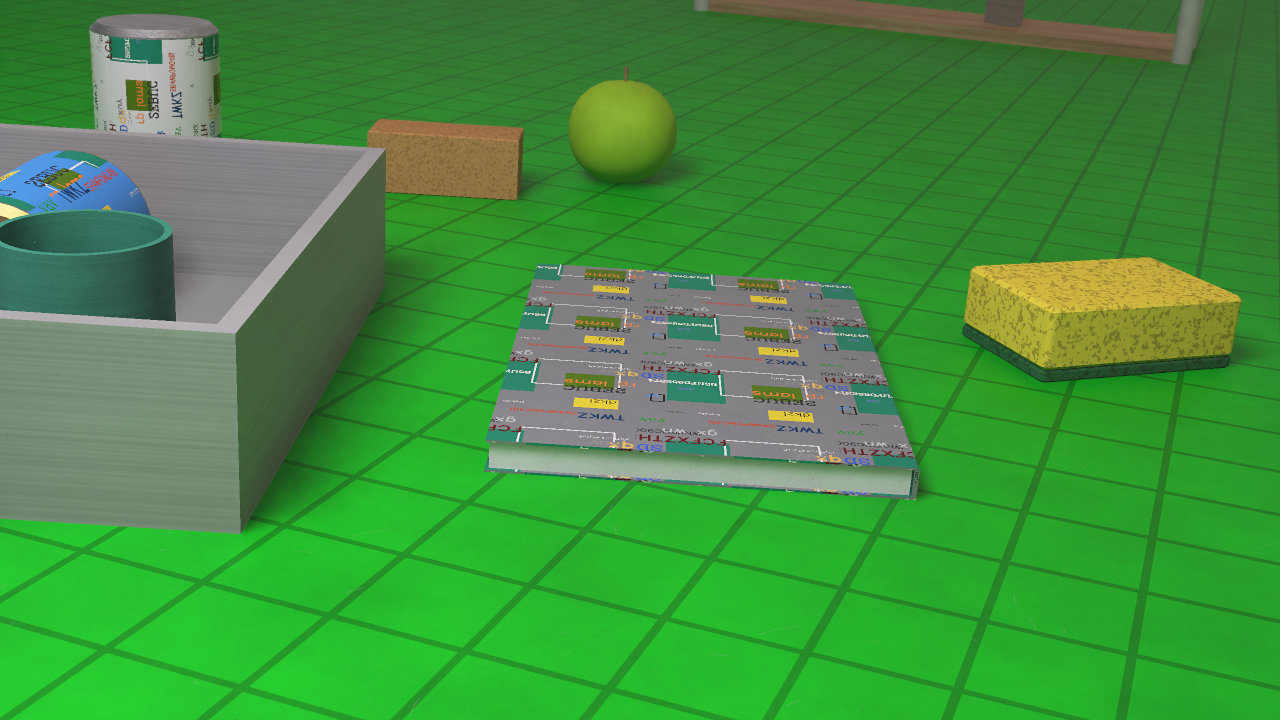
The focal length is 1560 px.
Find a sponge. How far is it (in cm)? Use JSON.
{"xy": [1100, 318], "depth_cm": 75.4}
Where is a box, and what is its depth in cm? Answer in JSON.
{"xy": [450, 158], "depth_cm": 101.9}
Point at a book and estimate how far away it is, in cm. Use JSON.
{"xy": [699, 385], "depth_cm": 68.4}
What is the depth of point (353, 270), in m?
0.740
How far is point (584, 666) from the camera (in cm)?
48.3
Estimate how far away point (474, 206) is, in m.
1.009
